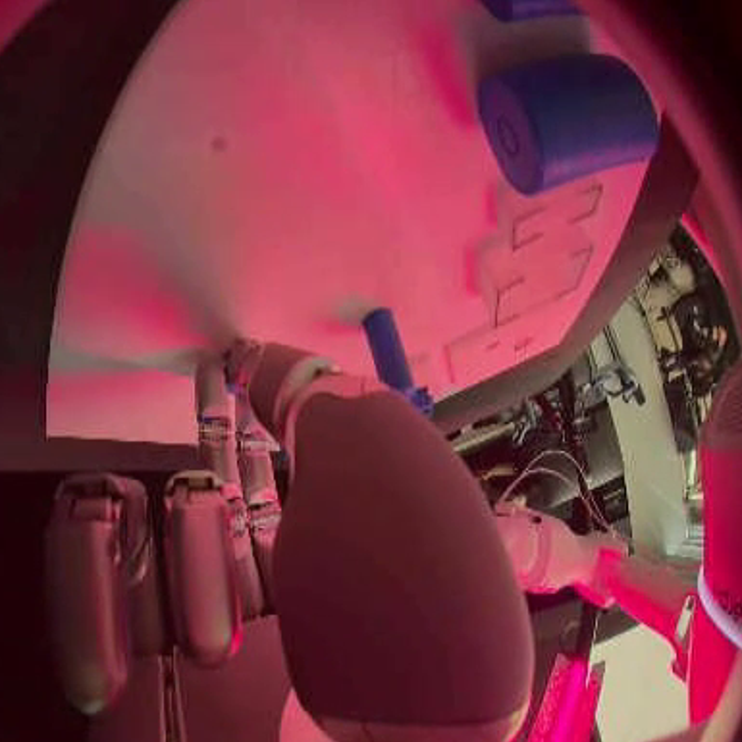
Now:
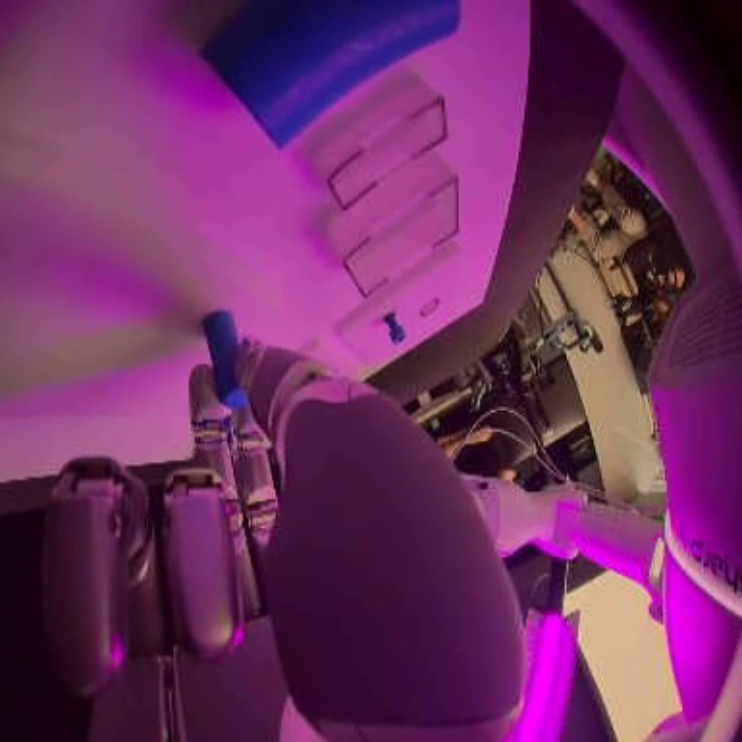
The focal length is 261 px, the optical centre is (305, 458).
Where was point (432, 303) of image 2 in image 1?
[525, 340]
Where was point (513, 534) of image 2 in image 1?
[559, 572]
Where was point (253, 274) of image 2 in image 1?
[413, 281]
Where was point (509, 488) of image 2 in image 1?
[560, 527]
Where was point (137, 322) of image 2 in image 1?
[296, 294]
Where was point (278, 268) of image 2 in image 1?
[433, 282]
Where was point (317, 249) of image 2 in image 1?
[467, 274]
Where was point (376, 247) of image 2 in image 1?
[520, 288]
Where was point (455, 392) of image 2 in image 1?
[499, 425]
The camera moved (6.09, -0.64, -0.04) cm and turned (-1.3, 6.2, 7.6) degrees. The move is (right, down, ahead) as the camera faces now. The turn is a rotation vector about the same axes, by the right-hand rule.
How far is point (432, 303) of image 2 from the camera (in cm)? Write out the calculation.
Match in image 1: (525, 340)
Lens distortion: too large to triangulate
Depth ≈ 21.9 cm
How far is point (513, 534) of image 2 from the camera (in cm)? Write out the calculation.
Match in image 1: (559, 572)
Lens distortion: too large to triangulate
Depth ≈ 33.6 cm
